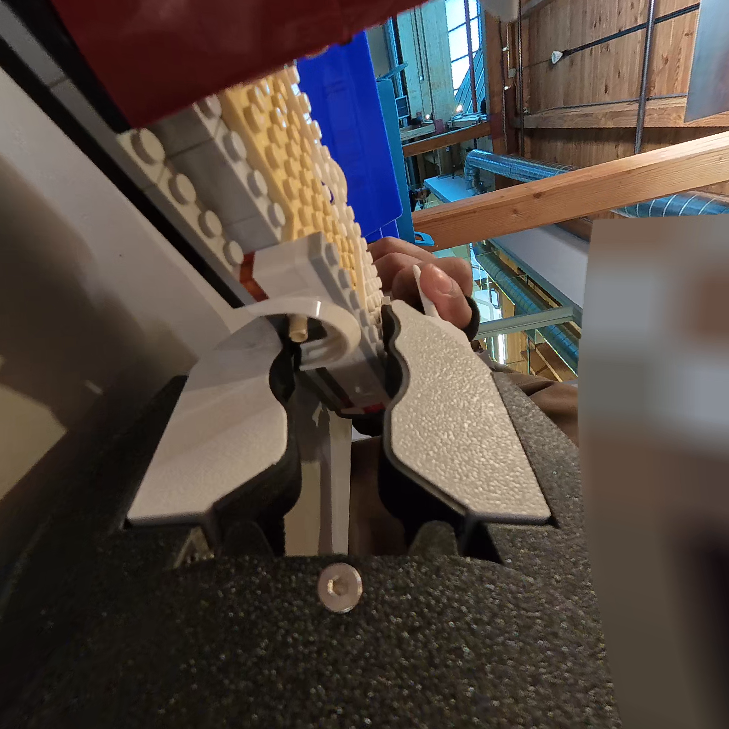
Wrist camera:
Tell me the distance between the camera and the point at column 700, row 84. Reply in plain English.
Measured from the camera, the point at column 700, row 84 is 160.9 cm away.
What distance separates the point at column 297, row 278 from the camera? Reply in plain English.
From the lens, the point at column 297, row 278 is about 7.8 cm away.
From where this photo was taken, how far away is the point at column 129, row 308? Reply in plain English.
From the viewpoint of this photo, the point at column 129, row 308 is 11.0 cm away.
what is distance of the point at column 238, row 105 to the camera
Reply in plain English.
Along the camera's viewing axis, the point at column 238, row 105 is 6.4 cm out.
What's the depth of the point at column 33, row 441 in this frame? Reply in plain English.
The depth at the point at column 33, row 441 is 7.6 cm.
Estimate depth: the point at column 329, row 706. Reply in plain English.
The point at column 329, row 706 lies at roughly 4.3 cm from the camera.
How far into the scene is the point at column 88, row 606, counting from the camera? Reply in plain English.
The range from the camera to the point at column 88, row 606 is 5.2 cm.
